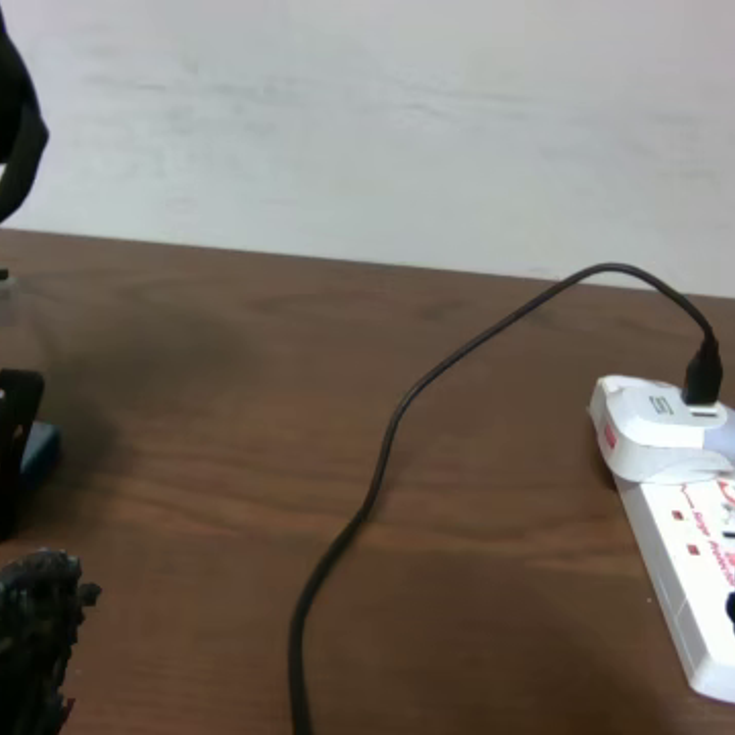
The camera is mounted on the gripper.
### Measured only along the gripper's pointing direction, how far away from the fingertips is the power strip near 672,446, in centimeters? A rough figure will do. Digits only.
22

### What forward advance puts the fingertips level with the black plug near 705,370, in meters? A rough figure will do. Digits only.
0.26

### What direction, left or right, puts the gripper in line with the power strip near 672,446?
right

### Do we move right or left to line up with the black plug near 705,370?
right

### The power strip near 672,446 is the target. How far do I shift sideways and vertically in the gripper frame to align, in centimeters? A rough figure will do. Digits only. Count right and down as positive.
[14, 11]

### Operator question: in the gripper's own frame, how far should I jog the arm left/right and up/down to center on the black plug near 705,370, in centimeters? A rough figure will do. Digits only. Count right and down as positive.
[17, 8]

